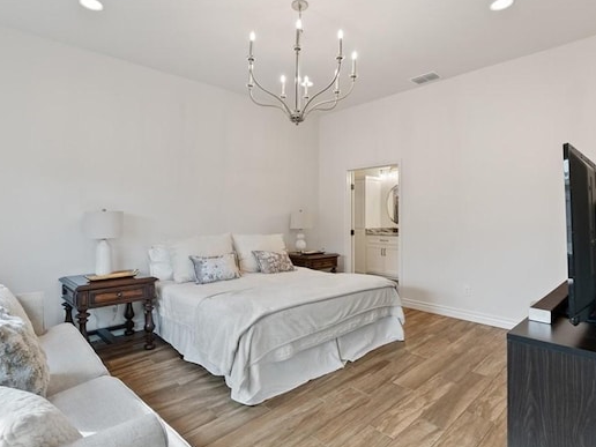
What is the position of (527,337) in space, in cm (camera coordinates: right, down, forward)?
(87, 43, 129)

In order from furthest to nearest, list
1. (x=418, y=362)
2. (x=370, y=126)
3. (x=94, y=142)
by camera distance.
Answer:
(x=370, y=126) > (x=94, y=142) > (x=418, y=362)

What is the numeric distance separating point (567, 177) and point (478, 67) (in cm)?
322

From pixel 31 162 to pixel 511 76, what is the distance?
4836 millimetres

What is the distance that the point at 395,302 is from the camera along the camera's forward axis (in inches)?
128

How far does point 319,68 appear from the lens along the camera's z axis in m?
3.76

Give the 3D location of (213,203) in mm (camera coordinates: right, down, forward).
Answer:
(-1080, -251, 4361)

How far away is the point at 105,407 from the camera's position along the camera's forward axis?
1.49m

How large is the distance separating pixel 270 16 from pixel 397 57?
1.45 metres

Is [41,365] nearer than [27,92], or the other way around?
[41,365]

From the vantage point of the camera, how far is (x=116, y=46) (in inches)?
131

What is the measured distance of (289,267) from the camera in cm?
402

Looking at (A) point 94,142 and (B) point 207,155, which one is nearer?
(A) point 94,142

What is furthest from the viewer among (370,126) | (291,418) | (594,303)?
(370,126)

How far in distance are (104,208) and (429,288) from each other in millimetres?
3889

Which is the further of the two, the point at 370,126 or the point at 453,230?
the point at 370,126

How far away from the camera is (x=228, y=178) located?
14.7 feet

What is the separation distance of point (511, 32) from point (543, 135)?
42.1 inches

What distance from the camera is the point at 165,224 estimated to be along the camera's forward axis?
396cm

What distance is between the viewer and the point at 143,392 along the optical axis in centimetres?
247

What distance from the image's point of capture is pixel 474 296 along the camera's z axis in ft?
13.0

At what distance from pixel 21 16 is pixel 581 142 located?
16.7ft

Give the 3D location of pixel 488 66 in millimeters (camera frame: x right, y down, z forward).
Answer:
(2103, -1738, 3762)
